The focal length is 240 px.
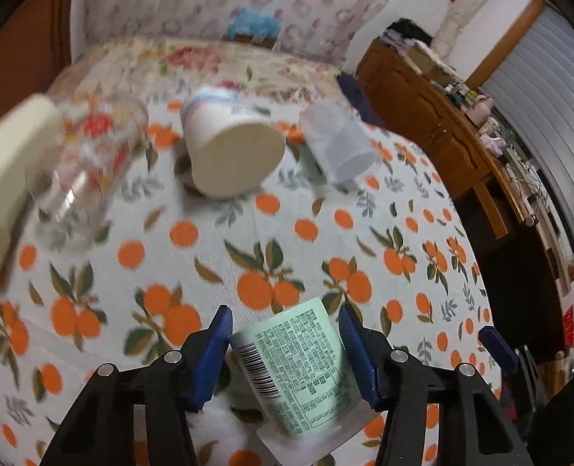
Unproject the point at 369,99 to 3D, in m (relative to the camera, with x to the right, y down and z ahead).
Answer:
(0.684, -1.129, 1.715)

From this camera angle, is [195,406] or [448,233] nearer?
[195,406]

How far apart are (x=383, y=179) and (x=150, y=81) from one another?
33.97 inches

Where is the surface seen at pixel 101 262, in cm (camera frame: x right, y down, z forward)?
(-12.9, 1.8, 13.0)

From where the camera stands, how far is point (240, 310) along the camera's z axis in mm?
150

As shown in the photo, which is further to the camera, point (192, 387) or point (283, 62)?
point (283, 62)

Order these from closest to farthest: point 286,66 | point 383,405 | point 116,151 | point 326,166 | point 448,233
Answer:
point 383,405
point 116,151
point 326,166
point 448,233
point 286,66

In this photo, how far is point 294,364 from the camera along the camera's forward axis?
83 mm

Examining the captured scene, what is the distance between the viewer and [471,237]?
1.059 m

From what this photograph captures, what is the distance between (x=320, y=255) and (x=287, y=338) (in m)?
0.111

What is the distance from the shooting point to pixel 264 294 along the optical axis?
0.529 ft

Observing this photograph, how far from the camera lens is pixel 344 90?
3.451 ft

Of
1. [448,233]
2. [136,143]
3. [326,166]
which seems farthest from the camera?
[448,233]

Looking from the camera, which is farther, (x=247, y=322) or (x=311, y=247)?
(x=311, y=247)

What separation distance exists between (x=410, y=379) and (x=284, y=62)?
132.4 centimetres

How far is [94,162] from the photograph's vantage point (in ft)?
0.368

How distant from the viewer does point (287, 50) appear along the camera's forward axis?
155.5cm

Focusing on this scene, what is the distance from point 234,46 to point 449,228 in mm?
1282

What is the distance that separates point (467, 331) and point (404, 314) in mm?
123

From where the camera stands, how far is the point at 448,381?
0.058m

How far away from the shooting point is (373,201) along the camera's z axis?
0.815 ft

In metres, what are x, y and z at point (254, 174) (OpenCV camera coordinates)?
(-0.025, -0.045, 0.181)

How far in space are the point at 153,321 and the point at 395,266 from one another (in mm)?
209
